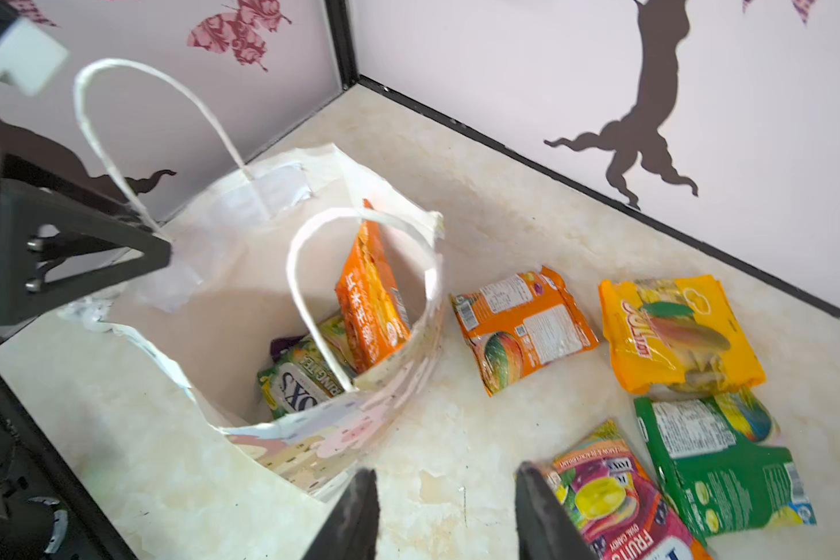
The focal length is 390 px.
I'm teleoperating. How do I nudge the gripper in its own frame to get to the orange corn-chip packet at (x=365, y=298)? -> 2.8 inches left, 4.1 inches down and 10.0 inches forward.
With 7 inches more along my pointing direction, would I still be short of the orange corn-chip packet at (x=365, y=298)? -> Yes.
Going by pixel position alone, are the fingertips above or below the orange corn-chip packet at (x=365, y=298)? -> Below.
